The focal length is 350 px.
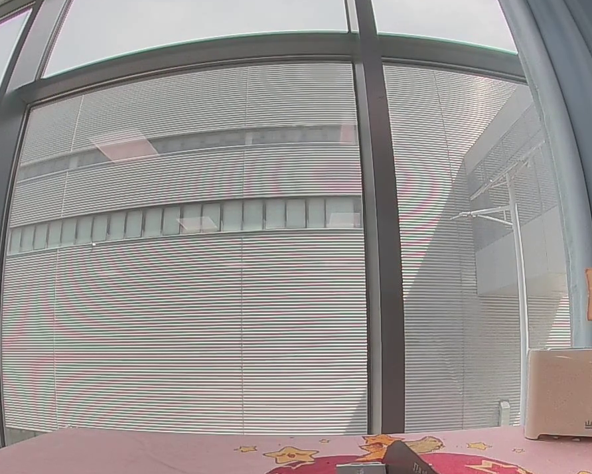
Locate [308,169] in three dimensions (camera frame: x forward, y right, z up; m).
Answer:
(1.130, 0.038, 0.214)

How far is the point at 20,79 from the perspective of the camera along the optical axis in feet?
4.232

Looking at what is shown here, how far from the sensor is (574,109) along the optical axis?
87.5 cm

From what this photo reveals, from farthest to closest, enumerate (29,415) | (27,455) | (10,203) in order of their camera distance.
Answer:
1. (10,203)
2. (29,415)
3. (27,455)

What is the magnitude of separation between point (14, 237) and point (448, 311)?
1.532m

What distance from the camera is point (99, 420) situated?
0.903 meters

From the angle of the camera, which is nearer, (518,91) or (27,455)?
(27,455)

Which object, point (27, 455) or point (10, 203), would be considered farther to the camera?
point (10, 203)

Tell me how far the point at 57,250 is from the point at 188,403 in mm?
707

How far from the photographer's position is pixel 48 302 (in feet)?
3.362

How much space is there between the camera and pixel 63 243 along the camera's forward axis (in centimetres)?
108.6

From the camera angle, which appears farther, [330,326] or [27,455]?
[330,326]

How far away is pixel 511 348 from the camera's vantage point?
950 mm

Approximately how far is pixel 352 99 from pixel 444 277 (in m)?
0.675

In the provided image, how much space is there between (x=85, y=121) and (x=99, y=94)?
124mm

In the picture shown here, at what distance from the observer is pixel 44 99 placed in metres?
1.297

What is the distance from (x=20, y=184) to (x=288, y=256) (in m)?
1.089

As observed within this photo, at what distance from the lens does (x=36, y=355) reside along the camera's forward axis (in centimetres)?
97.0

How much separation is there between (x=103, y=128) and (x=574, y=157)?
1529 mm

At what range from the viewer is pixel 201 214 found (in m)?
1.092

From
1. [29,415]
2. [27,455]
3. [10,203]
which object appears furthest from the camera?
[10,203]

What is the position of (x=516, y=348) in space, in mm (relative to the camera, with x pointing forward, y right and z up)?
(948, 703, -316)

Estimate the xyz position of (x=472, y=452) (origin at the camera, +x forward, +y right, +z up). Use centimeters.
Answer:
(40.7, 26.6, -30.0)
